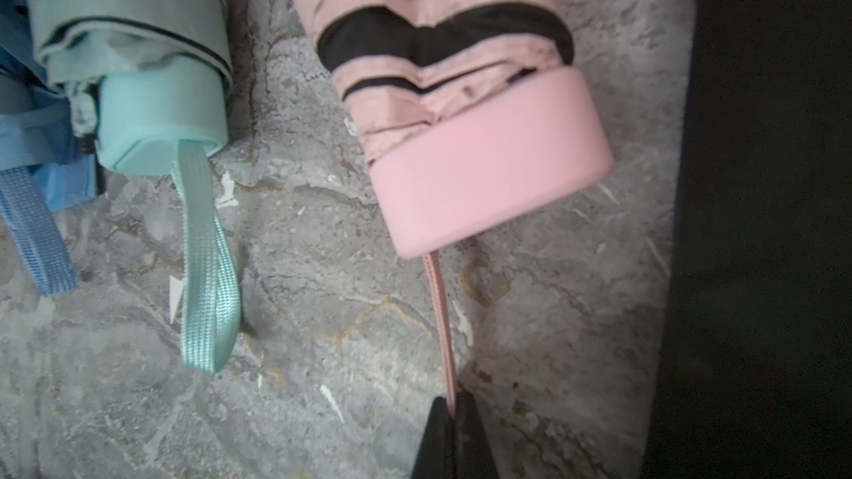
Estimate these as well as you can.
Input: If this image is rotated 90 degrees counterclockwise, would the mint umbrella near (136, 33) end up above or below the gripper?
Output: below
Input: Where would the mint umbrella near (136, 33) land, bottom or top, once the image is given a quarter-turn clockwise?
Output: top
